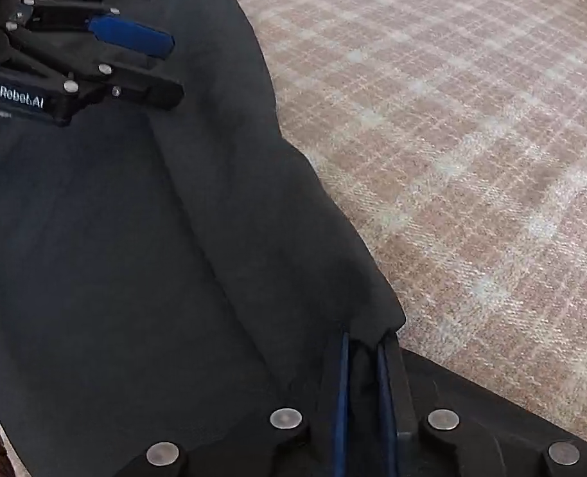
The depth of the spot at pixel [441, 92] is 8 inches.
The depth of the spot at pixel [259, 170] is 6 inches.
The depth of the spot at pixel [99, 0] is 8 inches.
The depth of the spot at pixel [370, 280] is 5 inches.
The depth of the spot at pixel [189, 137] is 7 inches.
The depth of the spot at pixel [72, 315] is 6 inches.
